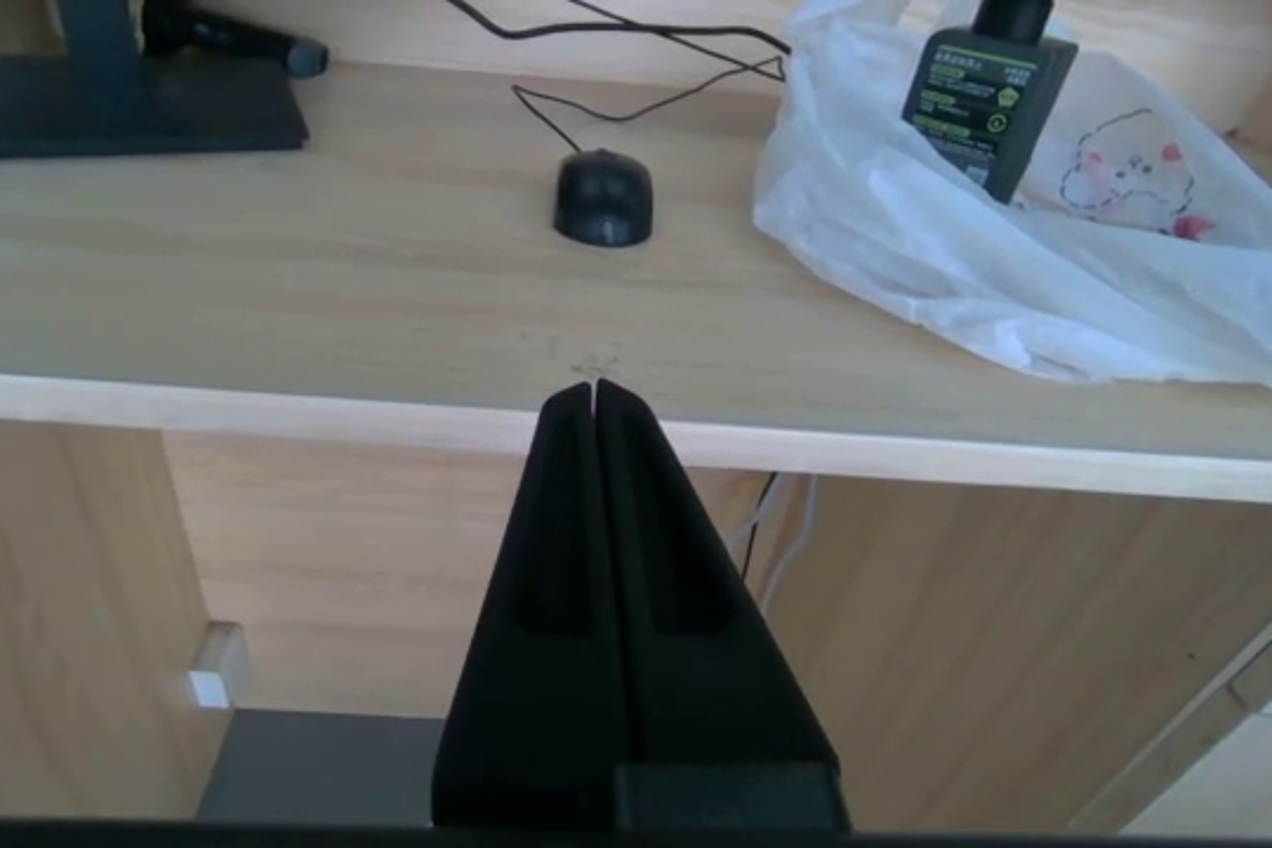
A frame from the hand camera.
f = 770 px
Width across the mouse, please. -> about 51 millimeters
How far from the camera would you say the mouse is? -> about 403 millimeters
